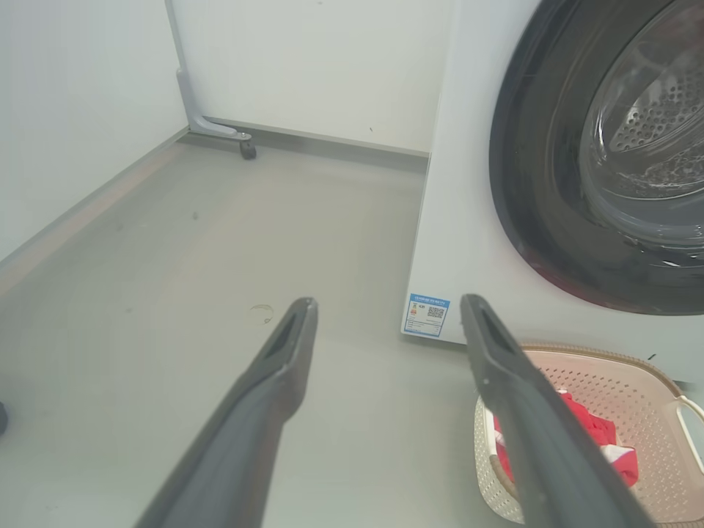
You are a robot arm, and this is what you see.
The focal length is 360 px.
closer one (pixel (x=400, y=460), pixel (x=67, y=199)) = Pixel (x=400, y=460).
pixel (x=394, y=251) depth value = 887 mm.
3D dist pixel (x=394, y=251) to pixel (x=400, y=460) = 491 mm.
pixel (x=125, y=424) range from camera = 586 mm.
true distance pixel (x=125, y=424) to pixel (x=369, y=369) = 398 mm.
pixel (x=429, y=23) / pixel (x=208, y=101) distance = 729 mm.
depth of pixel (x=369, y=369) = 645 mm.
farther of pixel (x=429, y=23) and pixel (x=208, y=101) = Pixel (x=208, y=101).
